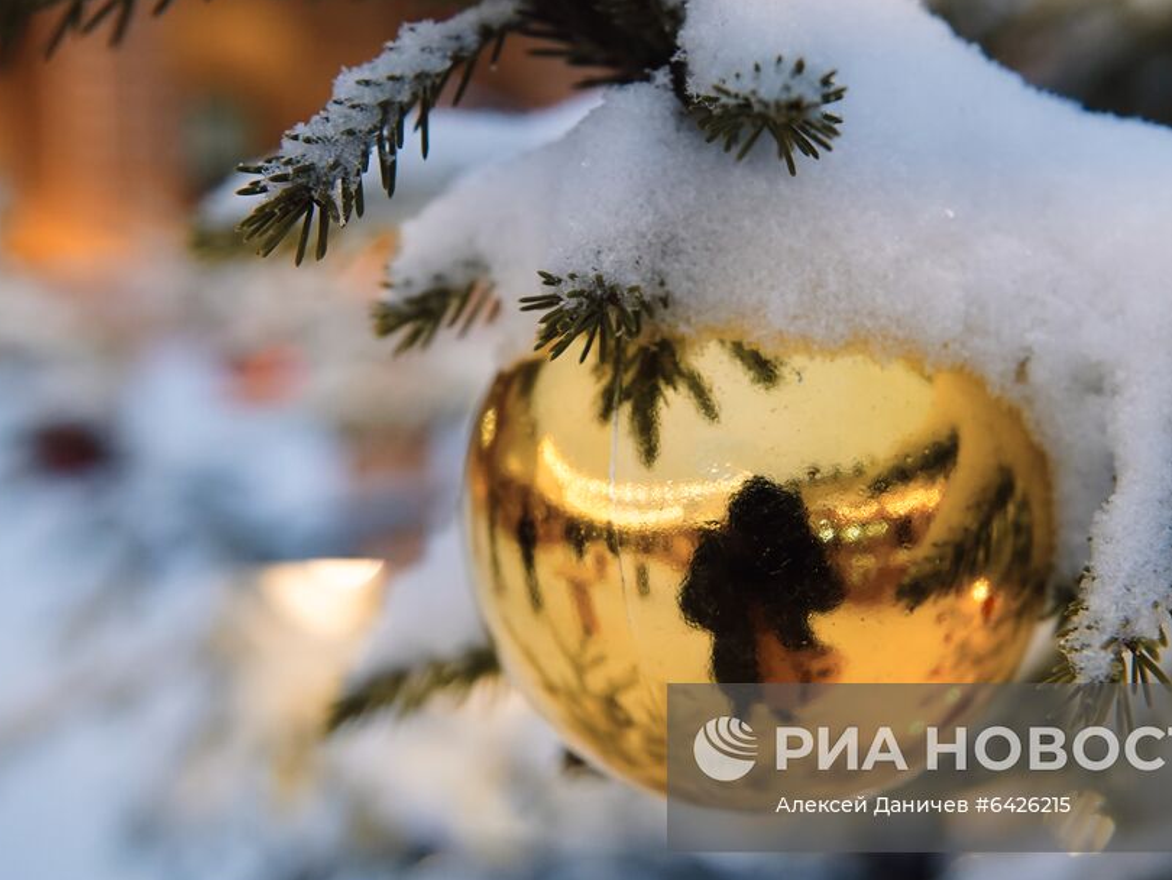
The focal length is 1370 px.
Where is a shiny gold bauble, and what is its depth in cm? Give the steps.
Position in the image: (751, 534)
Opposite edges: (470, 555), (1051, 511)
Apparent span = √((1051 - 470)² + (555 - 511)²) = 583 px
Actual span ≈ 8.7 cm
Depth = focal length · actual span / apparent span = 1370 · 8.7 / 583 = 20.4 cm
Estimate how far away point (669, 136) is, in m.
0.199
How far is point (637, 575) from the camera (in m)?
0.204
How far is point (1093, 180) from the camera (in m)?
0.206
